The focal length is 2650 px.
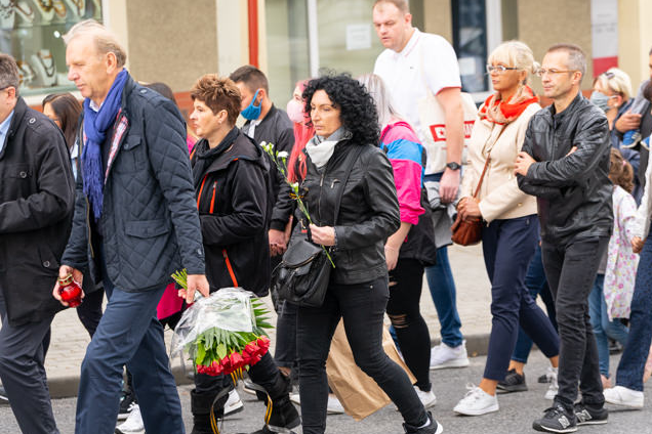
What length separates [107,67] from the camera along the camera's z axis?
1148 cm

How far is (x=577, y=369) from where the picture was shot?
1421 cm

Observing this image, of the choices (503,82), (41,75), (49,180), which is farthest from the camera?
(41,75)

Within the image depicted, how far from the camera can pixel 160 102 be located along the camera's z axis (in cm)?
1145

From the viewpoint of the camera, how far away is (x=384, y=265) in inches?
508

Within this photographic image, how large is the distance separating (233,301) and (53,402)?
488cm

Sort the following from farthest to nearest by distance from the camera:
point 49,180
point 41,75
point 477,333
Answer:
point 41,75, point 477,333, point 49,180

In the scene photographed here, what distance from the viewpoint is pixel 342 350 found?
1444cm

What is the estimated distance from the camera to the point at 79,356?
1797cm

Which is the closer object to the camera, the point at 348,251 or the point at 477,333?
the point at 348,251

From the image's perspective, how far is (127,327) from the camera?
11292 millimetres

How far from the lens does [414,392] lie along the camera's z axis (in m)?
13.1

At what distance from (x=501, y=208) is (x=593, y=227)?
908mm

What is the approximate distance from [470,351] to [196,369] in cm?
719

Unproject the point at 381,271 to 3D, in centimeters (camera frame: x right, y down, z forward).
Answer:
(27, 27, 1283)

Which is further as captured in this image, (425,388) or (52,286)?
(425,388)

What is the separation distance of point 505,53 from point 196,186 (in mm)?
2159

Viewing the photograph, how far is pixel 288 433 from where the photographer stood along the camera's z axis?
14.5 meters

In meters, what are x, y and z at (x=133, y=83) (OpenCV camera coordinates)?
(-0.84, -0.58, 11.58)

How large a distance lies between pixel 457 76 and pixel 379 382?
12.8 ft

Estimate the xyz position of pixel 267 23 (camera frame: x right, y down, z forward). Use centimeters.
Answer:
(-72, -239, 3260)

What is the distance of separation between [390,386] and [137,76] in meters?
16.7

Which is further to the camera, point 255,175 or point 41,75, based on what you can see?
point 41,75
